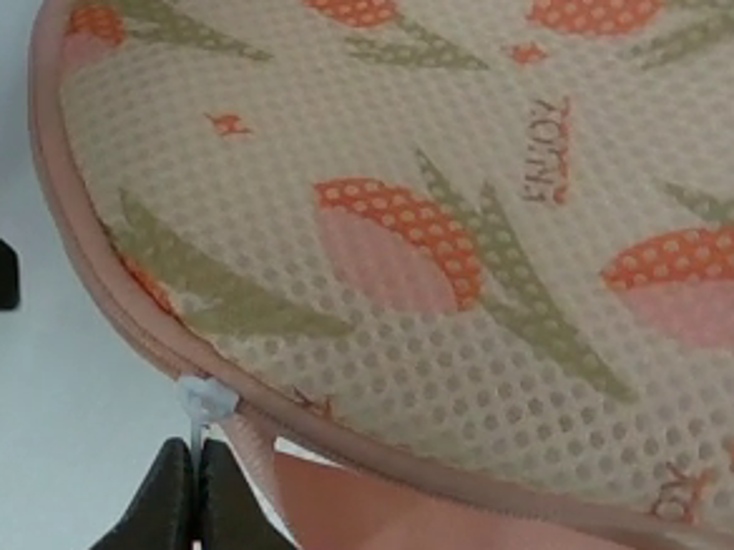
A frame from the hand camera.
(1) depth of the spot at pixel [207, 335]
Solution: It's roughly 148 millimetres from the lens.
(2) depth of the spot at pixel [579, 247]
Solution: It's roughly 160 millimetres from the lens.
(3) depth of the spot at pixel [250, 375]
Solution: It's roughly 148 millimetres from the lens.
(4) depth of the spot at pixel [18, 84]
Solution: It's roughly 291 millimetres from the lens.
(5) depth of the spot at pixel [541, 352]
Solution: It's roughly 153 millimetres from the lens.
